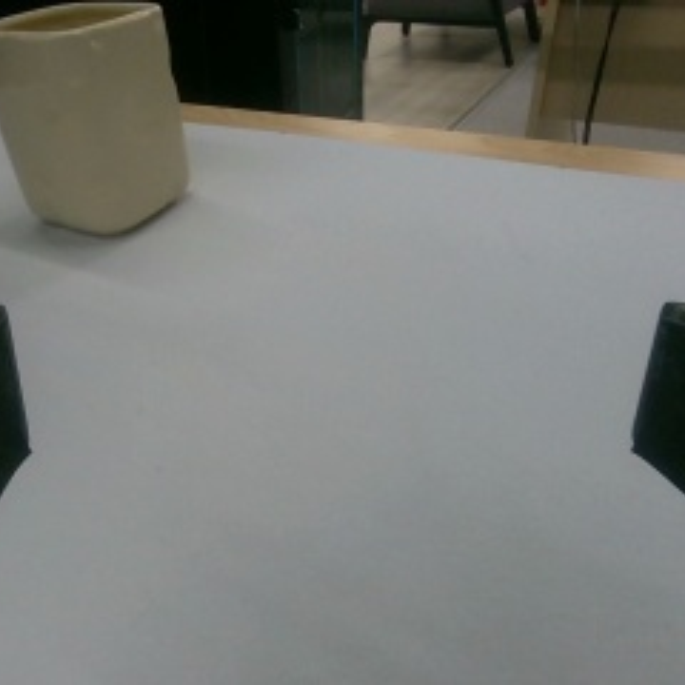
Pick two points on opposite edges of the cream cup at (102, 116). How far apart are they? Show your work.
True span ~ 9.8 cm
Edge pixels: (3, 136), (179, 101)
Span in the image = sqrt((179 - 3)**2 + (136 - 101)**2) = 179 px
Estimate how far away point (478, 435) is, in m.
0.21
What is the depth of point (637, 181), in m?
0.36
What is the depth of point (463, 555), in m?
0.18
